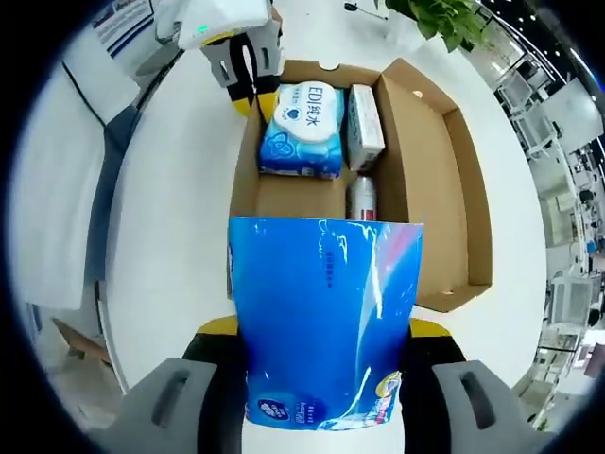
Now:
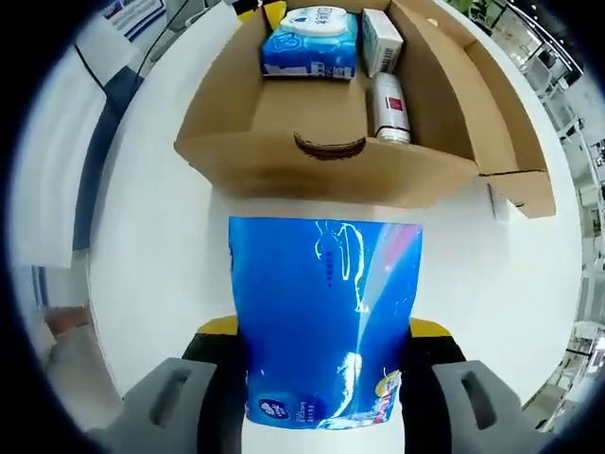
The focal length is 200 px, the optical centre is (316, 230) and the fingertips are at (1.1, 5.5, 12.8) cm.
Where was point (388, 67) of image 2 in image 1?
[368, 164]
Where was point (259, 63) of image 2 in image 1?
[256, 162]
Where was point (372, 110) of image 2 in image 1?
[350, 213]
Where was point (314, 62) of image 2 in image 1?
[305, 168]
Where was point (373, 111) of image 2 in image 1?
[351, 215]
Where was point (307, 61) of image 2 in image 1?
[299, 167]
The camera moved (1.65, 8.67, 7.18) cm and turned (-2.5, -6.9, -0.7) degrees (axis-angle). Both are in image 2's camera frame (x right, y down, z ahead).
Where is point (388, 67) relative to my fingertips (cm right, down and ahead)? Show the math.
In image 1: (368, 164)
Lens distortion: too large to triangulate
Depth by eye ≈ 15.6 cm
Right of the camera ≈ 8.0 cm
Down from the camera ≈ -18.2 cm
From the fingertips = (right, down, depth) - fingertips = (8.0, -18.2, 15.6) - (1.1, 5.5, 12.8) = (6.9, -23.7, 2.8) cm
Between the fingers? no
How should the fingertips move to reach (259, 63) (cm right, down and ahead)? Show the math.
In image 1: (256, 162)
Lens distortion: too large to triangulate
Depth by eye ≈ 14.6 cm
Right of the camera ≈ -5.9 cm
Down from the camera ≈ -17.3 cm
From the fingertips = (right, down, depth) - fingertips = (-5.9, -17.3, 14.6) - (1.1, 5.5, 12.8) = (-7.0, -22.8, 1.8) cm
Between the fingers? no
